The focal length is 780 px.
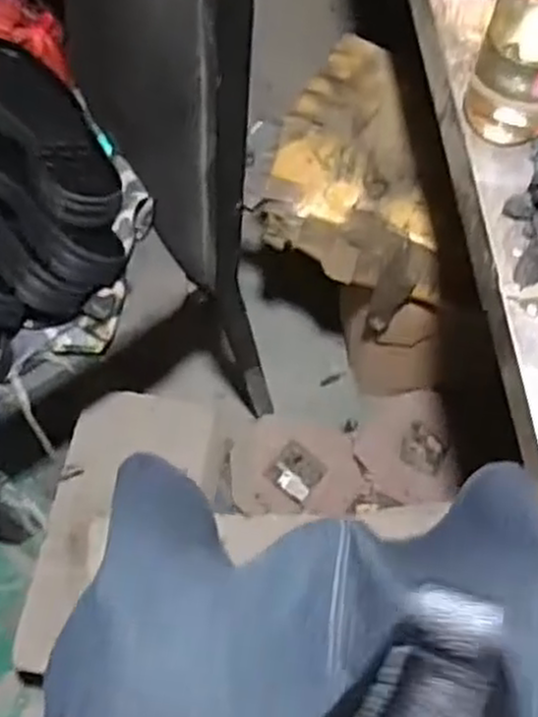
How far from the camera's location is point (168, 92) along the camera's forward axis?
74.7 cm

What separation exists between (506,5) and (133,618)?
1.673ft

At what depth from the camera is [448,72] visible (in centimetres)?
71.0

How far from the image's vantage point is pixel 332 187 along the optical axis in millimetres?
974

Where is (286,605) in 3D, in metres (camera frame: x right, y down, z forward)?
(0.010, 0.131, 0.401)

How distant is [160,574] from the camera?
401 mm

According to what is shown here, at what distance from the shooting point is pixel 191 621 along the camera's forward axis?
38.8 centimetres

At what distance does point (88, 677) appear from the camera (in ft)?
1.229

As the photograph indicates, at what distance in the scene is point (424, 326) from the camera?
107.8 cm

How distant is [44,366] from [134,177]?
23.8 cm

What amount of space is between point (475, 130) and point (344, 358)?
2.313 ft

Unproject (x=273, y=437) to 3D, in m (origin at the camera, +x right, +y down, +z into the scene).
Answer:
(0.011, 0.128, 1.232)

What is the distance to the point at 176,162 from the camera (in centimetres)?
81.5

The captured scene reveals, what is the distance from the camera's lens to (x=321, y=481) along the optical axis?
121.8 cm

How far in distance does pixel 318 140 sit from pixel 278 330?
16.69 inches

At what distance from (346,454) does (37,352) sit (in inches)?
21.32

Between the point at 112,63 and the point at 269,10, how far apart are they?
103.8 centimetres

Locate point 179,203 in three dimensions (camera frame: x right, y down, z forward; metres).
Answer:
(-0.094, -0.166, 0.865)
